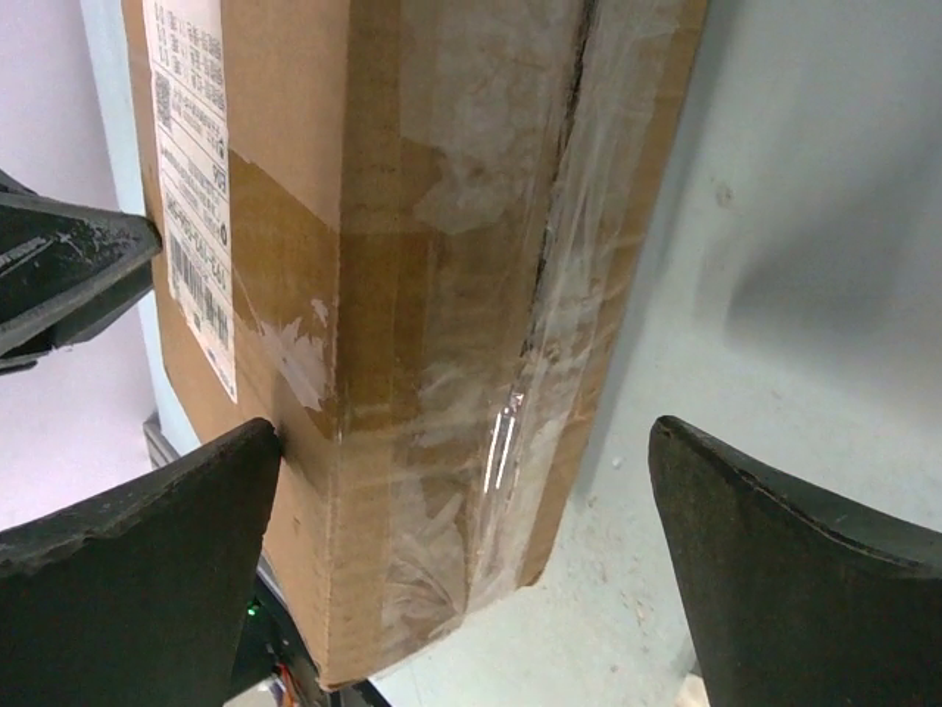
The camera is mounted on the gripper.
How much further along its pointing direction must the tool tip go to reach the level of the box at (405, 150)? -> approximately 0.7 cm
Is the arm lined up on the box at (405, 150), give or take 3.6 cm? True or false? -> false
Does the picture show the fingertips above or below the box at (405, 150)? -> below
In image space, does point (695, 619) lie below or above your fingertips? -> below
